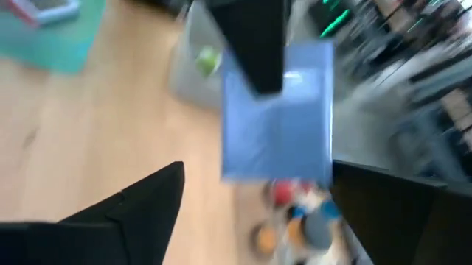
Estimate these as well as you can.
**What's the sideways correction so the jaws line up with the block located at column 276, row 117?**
0.7 cm right

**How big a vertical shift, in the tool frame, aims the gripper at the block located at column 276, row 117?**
2.6 cm up

